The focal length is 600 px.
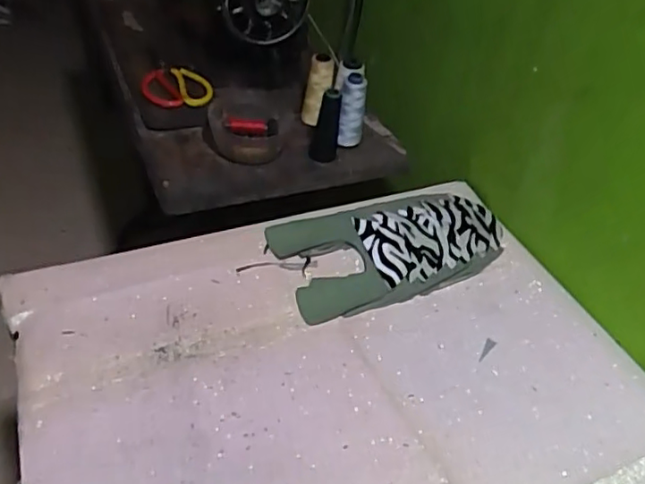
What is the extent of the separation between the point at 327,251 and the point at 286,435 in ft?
0.79

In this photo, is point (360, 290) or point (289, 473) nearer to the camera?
point (289, 473)

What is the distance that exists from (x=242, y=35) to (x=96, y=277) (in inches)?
17.74

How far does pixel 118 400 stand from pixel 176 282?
0.503 feet

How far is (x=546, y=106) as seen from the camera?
0.76m

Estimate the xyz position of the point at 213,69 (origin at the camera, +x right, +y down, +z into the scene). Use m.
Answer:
(-0.189, -0.300, 1.022)

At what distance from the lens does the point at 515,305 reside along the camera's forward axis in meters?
0.72

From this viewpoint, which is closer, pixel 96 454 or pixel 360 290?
pixel 96 454

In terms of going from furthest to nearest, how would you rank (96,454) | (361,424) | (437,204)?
(437,204) > (361,424) > (96,454)

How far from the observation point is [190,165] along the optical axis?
2.752 feet

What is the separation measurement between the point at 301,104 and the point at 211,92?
14.4cm

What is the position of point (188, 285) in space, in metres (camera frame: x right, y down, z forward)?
(-0.152, 0.049, 0.682)

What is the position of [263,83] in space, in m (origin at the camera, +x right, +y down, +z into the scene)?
(-0.107, -0.287, 1.067)

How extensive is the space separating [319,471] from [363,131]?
55.7 centimetres

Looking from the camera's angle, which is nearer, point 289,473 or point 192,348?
point 289,473

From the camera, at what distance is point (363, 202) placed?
31.99 inches

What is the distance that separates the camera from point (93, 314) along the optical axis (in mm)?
629

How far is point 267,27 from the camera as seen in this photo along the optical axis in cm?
93.2

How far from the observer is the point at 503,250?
77.9cm

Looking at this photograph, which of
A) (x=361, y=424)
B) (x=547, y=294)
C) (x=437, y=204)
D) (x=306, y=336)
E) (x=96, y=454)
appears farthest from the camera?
(x=437, y=204)

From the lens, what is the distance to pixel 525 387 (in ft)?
2.08

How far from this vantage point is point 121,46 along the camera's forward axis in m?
1.13

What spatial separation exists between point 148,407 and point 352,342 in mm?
217
